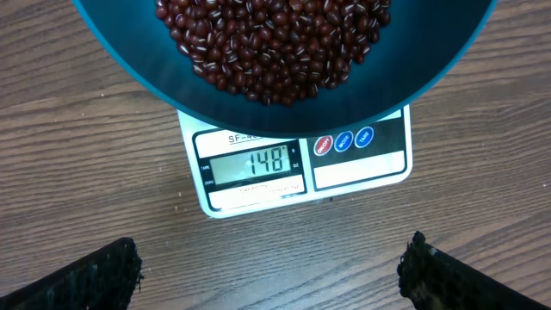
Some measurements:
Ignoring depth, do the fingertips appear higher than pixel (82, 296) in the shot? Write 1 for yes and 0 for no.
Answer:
1
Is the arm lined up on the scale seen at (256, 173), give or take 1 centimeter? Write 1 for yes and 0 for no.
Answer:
0
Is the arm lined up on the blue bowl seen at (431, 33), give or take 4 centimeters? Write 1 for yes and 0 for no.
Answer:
0
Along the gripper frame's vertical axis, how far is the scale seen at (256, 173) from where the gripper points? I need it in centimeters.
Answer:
down: 2.2
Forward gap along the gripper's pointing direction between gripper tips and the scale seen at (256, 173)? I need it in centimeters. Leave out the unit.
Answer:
9.5
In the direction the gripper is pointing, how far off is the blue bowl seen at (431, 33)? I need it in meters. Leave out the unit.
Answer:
0.065
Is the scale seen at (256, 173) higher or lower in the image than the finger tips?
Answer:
higher
